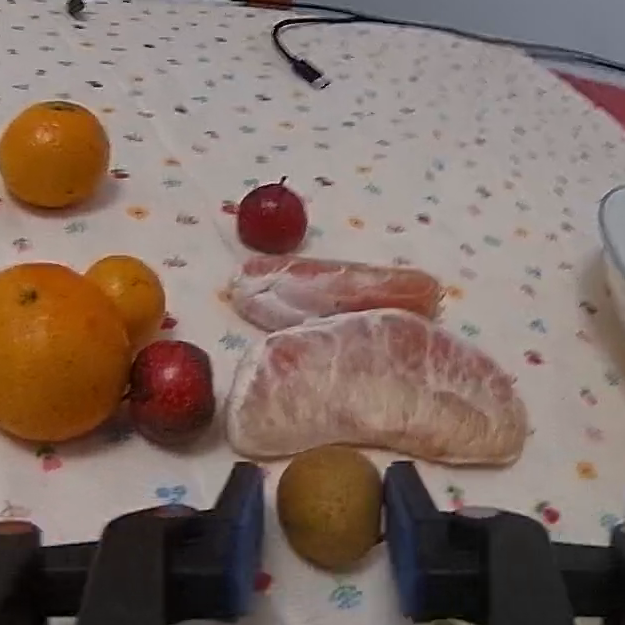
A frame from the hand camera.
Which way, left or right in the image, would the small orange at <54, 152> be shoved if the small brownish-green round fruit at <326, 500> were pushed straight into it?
left

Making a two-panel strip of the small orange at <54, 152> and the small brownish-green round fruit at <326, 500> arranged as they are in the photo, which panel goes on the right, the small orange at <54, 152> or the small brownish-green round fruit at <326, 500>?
the small brownish-green round fruit

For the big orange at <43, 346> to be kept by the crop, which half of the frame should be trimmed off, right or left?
right

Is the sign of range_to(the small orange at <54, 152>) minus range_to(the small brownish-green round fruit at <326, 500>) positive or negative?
positive

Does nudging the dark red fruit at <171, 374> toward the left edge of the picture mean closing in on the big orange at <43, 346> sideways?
yes

